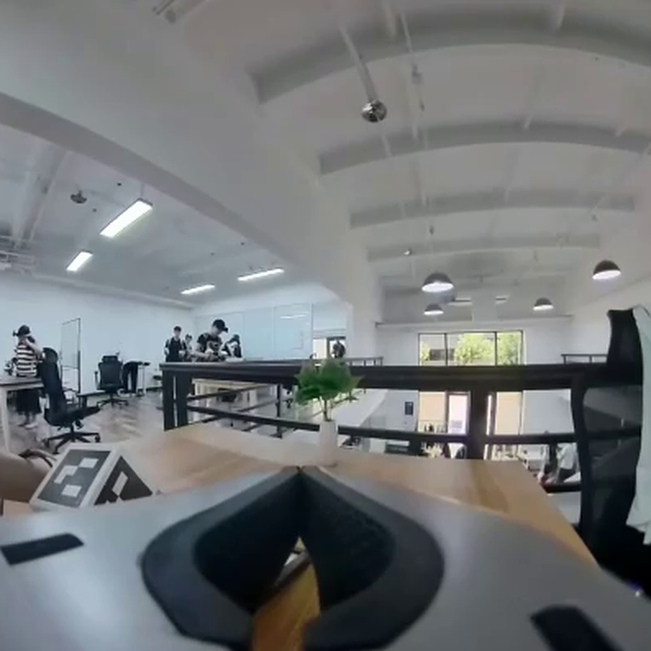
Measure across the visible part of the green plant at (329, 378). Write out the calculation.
Actual size ≈ 10.7 cm
Endpoints: (317, 401), (339, 363)
Size in the image = √((339 − 317)² + (401 − 363)²) = 44 px
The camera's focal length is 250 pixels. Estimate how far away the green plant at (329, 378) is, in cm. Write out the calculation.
Depth = focal length × actual size / size in the image = 250 × 10.7 / 44 = 60.8 cm
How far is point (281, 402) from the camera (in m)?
2.445
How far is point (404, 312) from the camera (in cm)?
558.6
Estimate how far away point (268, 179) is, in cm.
208.1
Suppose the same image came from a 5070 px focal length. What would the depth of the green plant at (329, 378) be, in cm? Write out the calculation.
Depth = focal length × actual size / size in the image = 5070 × 10.7 / 44 = 1232.9 cm
